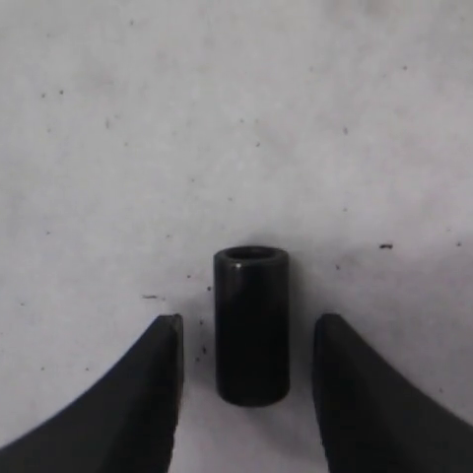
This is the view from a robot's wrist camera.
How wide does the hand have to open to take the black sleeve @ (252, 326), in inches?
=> 0.7 inches
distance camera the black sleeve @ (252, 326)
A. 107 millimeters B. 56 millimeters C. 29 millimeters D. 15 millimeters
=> A
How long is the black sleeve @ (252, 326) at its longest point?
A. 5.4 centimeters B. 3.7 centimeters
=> B
